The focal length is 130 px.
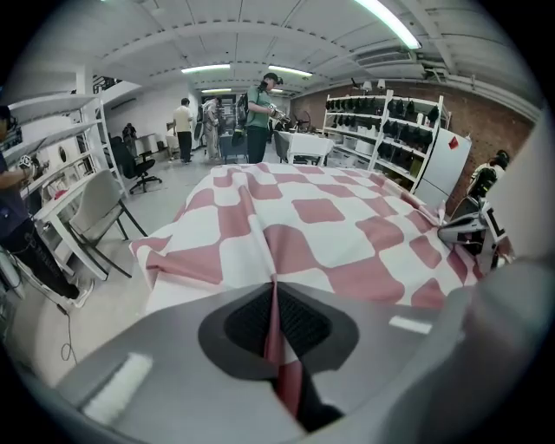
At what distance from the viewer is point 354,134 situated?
100.10 inches

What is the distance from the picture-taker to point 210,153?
3.005 metres

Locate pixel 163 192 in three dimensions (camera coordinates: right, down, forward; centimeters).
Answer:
(-185.7, -43.3, 181.7)

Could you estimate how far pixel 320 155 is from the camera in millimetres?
1712

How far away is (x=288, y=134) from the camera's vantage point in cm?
149.5

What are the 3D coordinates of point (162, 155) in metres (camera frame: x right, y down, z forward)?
(-4.196, -2.391, 3.804)

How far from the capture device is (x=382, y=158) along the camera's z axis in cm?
202.2

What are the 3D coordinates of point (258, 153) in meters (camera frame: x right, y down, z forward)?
(-0.219, -0.989, 1.876)

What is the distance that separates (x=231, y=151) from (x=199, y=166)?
35.96 inches

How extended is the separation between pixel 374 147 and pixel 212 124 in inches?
144.20

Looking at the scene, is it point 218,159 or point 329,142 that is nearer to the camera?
point 329,142

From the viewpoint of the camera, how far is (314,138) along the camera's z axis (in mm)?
1524

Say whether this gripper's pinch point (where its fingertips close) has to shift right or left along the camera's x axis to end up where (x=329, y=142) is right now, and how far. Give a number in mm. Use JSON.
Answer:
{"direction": "right", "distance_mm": 773}

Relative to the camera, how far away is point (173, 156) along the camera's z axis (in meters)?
3.582

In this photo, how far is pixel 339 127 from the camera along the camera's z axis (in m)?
2.819

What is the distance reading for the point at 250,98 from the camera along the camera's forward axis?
133.5 cm

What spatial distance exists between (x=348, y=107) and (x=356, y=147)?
1108 mm

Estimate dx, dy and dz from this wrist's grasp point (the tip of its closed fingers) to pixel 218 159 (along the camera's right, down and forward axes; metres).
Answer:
(-1.428, -1.590, 3.017)

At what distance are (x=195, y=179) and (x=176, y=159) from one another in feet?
7.693

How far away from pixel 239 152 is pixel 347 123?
2.704 metres

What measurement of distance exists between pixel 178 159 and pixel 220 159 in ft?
5.737
